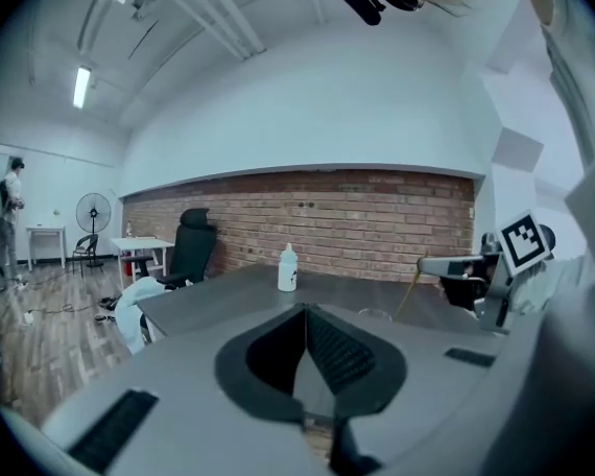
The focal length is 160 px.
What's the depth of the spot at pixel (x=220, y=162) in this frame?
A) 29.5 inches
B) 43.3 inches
B
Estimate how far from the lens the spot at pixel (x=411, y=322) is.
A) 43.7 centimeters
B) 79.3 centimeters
A
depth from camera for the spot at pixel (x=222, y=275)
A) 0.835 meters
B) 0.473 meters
A
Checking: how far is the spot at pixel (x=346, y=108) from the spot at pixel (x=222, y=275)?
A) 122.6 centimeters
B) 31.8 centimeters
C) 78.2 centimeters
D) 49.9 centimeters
A
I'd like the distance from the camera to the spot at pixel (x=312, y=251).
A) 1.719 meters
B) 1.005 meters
B
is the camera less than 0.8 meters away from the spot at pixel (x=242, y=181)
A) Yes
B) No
B
